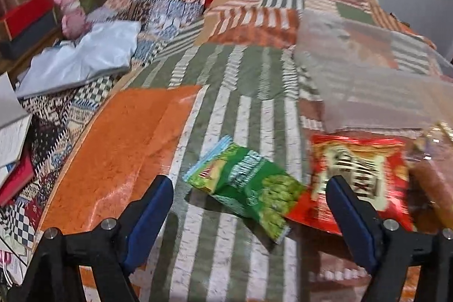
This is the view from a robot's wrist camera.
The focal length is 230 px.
**Question:** Suppose a calibration error shifted a marker from the red pack located at x=372, y=165 to the green snack pack located at x=234, y=173. In which direction is the shift, right or left?
**Answer:** left

**Question:** Trimming a strip off just one side edge, which side, left or right, would you crop to cut out the green snack pack located at x=234, y=173 but keep the red pack located at x=372, y=165?
**Answer:** left

